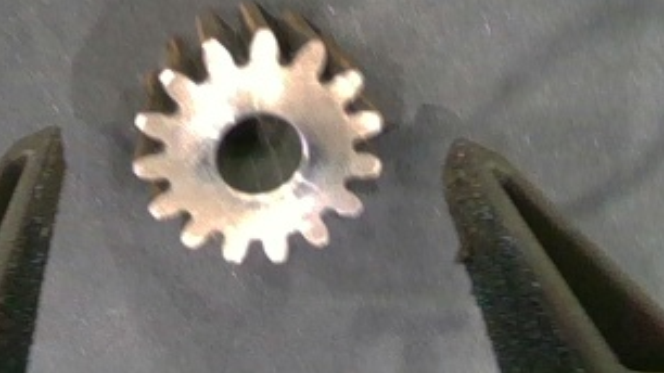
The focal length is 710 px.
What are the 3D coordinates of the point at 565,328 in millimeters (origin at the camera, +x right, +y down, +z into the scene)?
(27, 17, 89)

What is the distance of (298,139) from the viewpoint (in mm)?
120

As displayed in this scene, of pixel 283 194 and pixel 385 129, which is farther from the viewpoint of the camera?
pixel 385 129

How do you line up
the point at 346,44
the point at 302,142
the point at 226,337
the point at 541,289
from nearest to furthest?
the point at 541,289 < the point at 302,142 < the point at 346,44 < the point at 226,337

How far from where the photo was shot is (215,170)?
4.66 inches

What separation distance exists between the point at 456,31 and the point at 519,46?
0.046 feet

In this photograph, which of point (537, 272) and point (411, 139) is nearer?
point (537, 272)

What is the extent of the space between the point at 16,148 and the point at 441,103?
3.37 inches

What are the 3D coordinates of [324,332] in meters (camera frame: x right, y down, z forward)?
(-0.002, 0.035, 0.171)

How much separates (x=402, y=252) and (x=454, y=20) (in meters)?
0.053

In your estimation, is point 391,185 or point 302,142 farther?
point 391,185

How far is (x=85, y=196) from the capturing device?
0.465 feet

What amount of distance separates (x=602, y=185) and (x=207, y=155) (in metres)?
0.096

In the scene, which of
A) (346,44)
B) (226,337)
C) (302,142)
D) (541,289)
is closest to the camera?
(541,289)

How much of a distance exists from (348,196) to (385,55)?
0.035 m

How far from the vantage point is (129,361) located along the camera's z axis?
0.533ft

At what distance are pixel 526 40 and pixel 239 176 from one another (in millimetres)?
66

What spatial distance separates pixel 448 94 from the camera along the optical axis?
5.94 inches

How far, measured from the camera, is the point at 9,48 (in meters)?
0.125

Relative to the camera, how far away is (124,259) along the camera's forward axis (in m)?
0.150

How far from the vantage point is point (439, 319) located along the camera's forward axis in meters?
0.176

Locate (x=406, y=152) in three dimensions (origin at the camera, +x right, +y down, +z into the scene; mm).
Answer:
(15, -7, 155)

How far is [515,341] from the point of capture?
10.1cm
